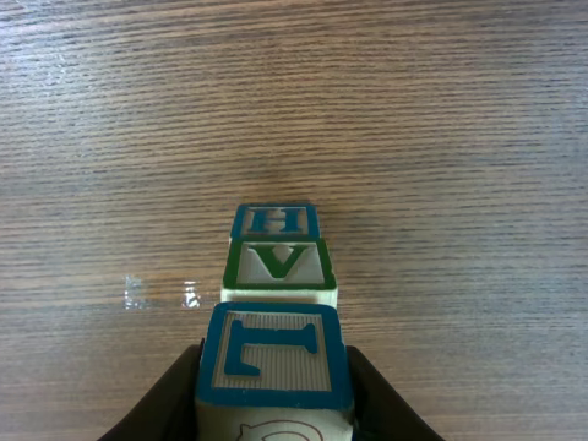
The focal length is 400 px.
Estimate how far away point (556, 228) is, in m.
0.16
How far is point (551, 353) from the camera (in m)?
0.19
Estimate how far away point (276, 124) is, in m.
0.14
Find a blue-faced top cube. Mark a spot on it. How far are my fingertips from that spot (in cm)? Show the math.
Where the fingertips would meet: pixel (273, 365), depth ≈ 9.5 cm
Blue-faced top cube: pixel (279, 219), depth ≈ 13.3 cm
Forward = object depth - fingertip depth = 13.3 - 9.5 = 3.8 cm
Right of the fingertips ≈ 0.2 cm
Down from the fingertips ≈ -3.5 cm
Distance = sqrt(forward^2 + right^2 + down^2) = sqrt(3.8^2 + 0.2^2 + (-3.5)^2) = 5.2 cm
